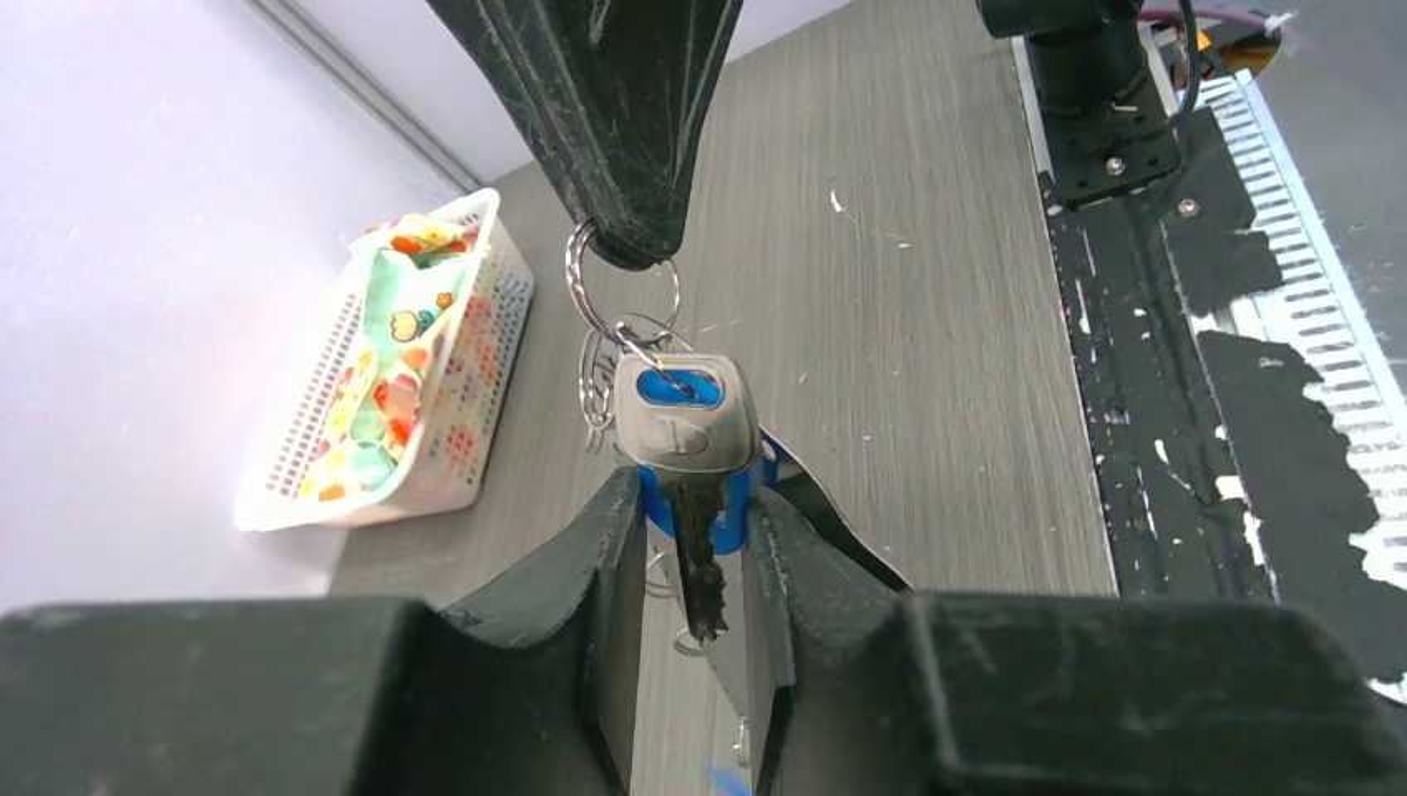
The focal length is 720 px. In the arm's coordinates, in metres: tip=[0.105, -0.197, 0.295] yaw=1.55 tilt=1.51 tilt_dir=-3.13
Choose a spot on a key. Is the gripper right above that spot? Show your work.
Key: pixel (686, 413)
Spot straight below the gripper: (691, 488)
Error right in the picture ≈ 0.009 m
Error up in the picture ≈ 0.007 m
Picture right, in the arm's axes = (cos(yaw), sin(yaw)) = (cos(1.55), sin(1.55)) = (0.021, 1.000)
Picture up, in the arm's axes = (-sin(yaw), cos(yaw)) = (-1.000, 0.021)
Move = error right * picture right + error up * picture up = 0.009 * (0.021, 1.000) + 0.007 * (-1.000, 0.021) = (-0.007, 0.009) m
New position = tip + move = (0.105, -0.197) + (-0.007, 0.009) = (0.098, -0.188) m
Distance to move = sqrt((-0.007)^2 + 0.009^2) = 0.011 m
Lined up (within 0.02 m)? 0.011 < 0.02, so yes
